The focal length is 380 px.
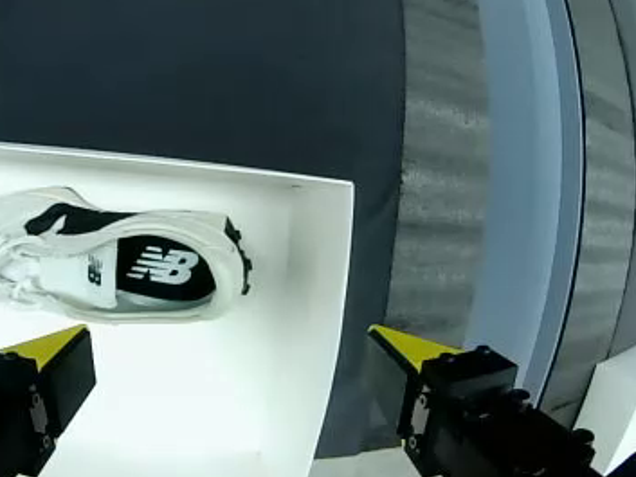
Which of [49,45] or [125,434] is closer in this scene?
[49,45]

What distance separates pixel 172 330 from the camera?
342 mm

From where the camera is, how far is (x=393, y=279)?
0.412 meters

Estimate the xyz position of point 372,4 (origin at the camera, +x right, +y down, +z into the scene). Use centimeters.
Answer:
(7.4, -25.7, 36.9)

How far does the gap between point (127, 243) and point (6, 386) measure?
24.8 centimetres

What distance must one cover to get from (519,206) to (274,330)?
0.509 metres

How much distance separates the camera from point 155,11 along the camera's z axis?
0.995 ft

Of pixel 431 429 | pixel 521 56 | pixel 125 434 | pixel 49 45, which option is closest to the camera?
pixel 431 429

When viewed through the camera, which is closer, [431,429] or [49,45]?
[431,429]

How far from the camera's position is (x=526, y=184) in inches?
24.47

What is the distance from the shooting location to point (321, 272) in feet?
0.890

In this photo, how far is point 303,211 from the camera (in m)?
0.326

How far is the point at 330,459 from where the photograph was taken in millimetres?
424

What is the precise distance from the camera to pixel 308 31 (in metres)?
0.352

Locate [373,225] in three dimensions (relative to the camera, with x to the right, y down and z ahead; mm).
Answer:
(58, -12, 394)

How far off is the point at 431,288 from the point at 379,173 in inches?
5.84

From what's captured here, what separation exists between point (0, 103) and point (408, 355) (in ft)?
1.350
